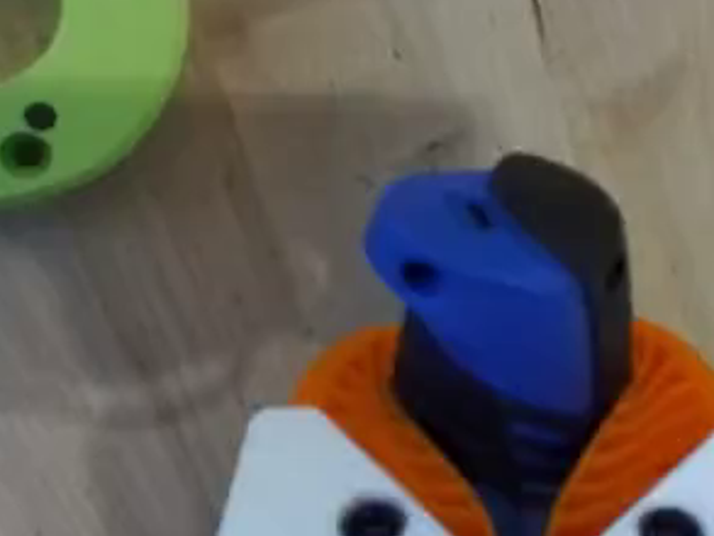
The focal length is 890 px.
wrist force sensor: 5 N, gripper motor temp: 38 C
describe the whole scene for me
The camera looks at a pale wooden surface with visible grain and some shadows. Orange gripper fingers with white parts sit at the bottom, around a chunky blue and black object. A bright green curved piece with two dark holes is partly visible at the top left.
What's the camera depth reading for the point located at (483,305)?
150 mm
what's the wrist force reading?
5 N
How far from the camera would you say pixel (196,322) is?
239 mm
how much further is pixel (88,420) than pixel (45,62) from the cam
36 mm
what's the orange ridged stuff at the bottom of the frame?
The gripper's fingers
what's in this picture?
A gripper close-up over a wooden surface, with a blue and black object between its orange fingers and part of a green curved piece in the corner.
